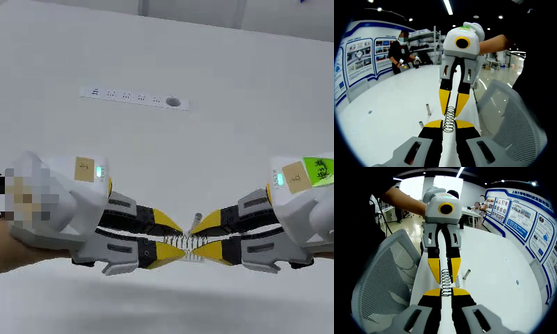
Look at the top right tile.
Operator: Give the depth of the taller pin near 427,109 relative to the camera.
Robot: The distance between the lens and the taller pin near 427,109 is 11.2 inches.
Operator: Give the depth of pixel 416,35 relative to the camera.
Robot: The distance between the lens and pixel 416,35 is 76.6 inches.
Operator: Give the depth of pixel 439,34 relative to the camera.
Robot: The distance between the lens and pixel 439,34 is 85.8 inches.
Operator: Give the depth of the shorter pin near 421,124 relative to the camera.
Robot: The distance between the lens and the shorter pin near 421,124 is 7.6 inches.
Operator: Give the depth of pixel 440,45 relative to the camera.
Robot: The distance between the lens and pixel 440,45 is 104.3 inches.
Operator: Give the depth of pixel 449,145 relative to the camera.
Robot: The distance between the lens and pixel 449,145 is 6.9 inches.
